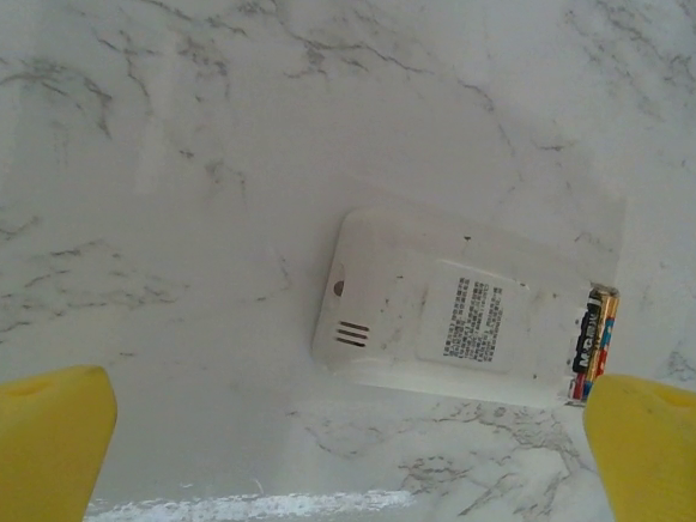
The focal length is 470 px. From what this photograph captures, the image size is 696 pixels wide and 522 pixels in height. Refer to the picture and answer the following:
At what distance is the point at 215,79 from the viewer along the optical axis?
0.132m

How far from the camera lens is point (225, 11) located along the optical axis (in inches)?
5.20

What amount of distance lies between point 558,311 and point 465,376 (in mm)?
45

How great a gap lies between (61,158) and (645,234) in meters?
0.233

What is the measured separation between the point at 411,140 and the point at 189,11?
7.9 cm

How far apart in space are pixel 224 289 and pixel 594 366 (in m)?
0.142

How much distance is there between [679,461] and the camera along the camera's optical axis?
7.0cm

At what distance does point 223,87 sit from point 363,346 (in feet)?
0.280

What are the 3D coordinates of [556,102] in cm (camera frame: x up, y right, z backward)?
(6.4, 8.4, -18.8)

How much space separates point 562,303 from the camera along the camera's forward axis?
170 mm

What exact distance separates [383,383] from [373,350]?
0.040 ft

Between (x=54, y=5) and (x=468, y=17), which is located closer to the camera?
(x=54, y=5)

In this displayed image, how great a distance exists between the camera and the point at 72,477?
83 millimetres

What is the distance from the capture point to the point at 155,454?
132 millimetres

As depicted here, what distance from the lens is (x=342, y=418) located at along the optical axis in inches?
6.14

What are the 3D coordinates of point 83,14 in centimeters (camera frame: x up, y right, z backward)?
(6.3, -6.8, -11.7)

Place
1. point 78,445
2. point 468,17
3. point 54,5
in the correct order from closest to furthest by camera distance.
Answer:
1. point 78,445
2. point 54,5
3. point 468,17

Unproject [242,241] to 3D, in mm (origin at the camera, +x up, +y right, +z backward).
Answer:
(6, -31, -138)

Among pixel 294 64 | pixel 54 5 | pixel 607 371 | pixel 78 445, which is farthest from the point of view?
pixel 607 371

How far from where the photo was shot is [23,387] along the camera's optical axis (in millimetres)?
82

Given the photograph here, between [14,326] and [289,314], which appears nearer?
[14,326]

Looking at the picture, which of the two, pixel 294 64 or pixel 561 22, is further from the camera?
pixel 561 22

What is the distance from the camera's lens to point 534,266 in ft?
0.546
